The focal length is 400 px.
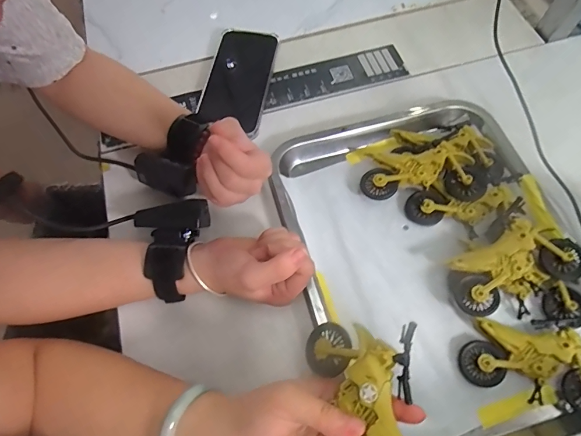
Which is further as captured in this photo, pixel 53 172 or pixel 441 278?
pixel 53 172

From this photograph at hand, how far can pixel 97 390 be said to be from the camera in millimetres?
317

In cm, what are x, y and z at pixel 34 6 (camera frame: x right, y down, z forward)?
(-24.7, -20.4, 36.6)

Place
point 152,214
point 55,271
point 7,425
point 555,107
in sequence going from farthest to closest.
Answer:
point 555,107 > point 152,214 > point 55,271 > point 7,425

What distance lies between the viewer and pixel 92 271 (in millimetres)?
349

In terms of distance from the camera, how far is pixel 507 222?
0.39 metres

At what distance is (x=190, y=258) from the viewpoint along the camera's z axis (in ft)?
1.17

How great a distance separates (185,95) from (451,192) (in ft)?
1.12

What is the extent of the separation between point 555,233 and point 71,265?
0.45 meters

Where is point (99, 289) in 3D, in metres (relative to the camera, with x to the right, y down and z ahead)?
(-0.176, 0.066, 0.353)

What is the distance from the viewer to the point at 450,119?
0.47 meters

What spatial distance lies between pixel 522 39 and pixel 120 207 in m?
0.56

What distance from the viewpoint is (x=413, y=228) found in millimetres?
423

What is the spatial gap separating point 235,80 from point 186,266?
10.13 inches

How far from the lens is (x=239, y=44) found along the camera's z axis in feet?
1.72

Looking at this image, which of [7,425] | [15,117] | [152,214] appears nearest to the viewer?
[7,425]

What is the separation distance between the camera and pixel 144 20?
1.966 feet

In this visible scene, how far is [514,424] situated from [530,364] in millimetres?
53

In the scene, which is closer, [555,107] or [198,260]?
[198,260]

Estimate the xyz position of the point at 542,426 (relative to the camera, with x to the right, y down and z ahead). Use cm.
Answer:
(21.3, 17.7, 34.8)

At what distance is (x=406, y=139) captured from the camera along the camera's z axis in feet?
1.50

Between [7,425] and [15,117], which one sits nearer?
[7,425]
